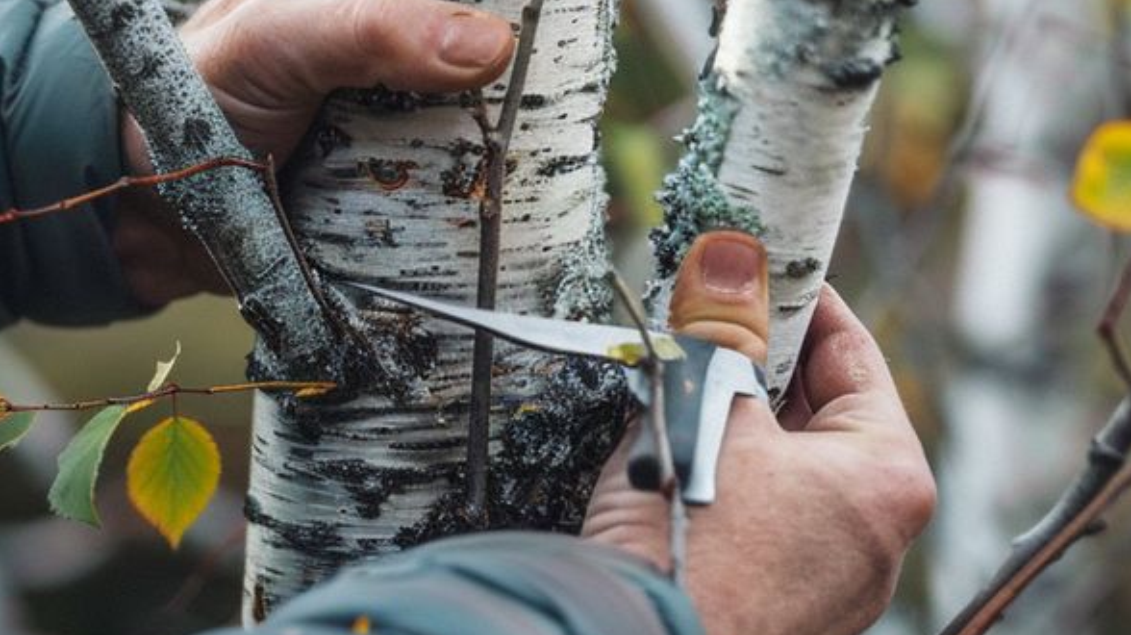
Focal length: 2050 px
If I drew a straight line from the thin twig located at column 514, row 93 to the pruning knife located at column 645, row 364, how long would it be in cm? Tell me briefly. Answer: Just about 9 cm.
